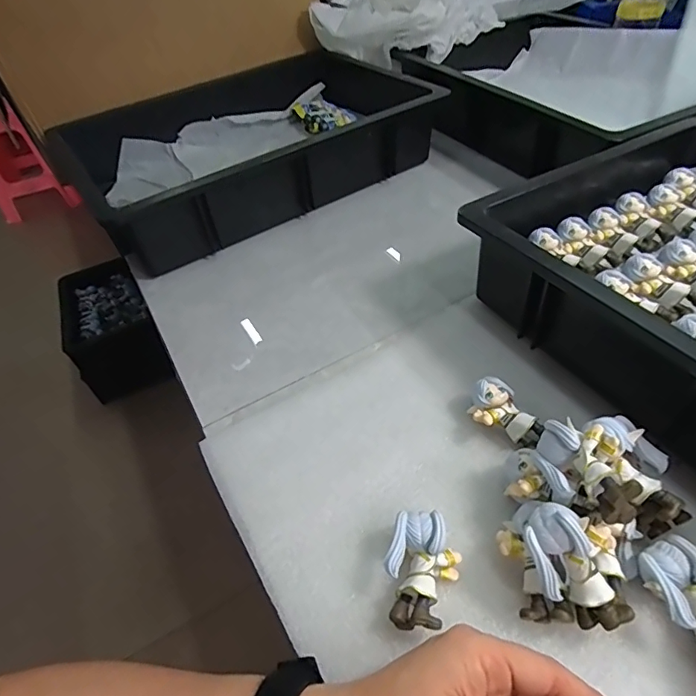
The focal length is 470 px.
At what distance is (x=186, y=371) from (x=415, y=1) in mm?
616

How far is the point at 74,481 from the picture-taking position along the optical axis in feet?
4.884

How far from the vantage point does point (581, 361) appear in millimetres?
408

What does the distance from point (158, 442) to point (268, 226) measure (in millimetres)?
1207

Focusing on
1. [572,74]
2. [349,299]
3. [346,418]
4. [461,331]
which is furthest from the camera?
[572,74]

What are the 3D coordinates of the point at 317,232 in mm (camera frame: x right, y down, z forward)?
(-36, -137, 561)

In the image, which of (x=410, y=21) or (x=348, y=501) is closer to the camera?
(x=348, y=501)

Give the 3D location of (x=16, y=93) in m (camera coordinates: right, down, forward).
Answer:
(-0.431, -0.330, 0.612)

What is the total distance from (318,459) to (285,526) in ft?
0.174

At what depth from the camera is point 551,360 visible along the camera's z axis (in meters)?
0.415

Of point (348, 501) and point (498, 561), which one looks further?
point (348, 501)

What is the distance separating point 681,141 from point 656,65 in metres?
0.292

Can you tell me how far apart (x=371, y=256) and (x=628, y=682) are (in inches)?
16.02

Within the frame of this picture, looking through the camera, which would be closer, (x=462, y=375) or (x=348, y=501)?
(x=348, y=501)

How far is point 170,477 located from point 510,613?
1529mm

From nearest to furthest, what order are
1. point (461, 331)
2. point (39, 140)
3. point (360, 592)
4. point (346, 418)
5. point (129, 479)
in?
point (360, 592) → point (346, 418) → point (461, 331) → point (39, 140) → point (129, 479)

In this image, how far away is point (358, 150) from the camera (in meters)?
0.575

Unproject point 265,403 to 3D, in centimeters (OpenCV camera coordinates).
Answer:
(-6.8, 4.6, 39.1)

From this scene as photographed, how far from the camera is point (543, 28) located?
0.795 metres

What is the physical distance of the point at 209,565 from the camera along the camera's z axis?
1659 mm

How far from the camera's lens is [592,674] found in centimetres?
24.2

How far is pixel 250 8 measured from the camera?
88.0 cm

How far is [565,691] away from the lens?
0.672ft
